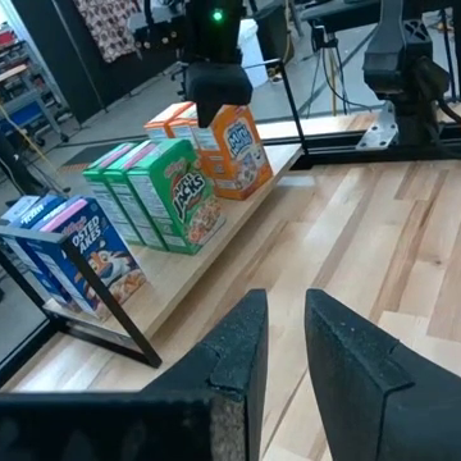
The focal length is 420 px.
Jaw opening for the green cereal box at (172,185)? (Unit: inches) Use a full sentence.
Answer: The width across the green cereal box at (172,185) works out to 3.1 inches.
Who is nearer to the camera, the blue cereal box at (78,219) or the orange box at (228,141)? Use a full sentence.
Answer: Looking at the blue cereal box at (78,219) and the orange box at (228,141), what sits nearer the lens is the blue cereal box.
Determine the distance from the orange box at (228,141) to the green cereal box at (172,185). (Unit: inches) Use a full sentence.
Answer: The direct distance between the orange box at (228,141) and the green cereal box at (172,185) works out to 4.2 inches.
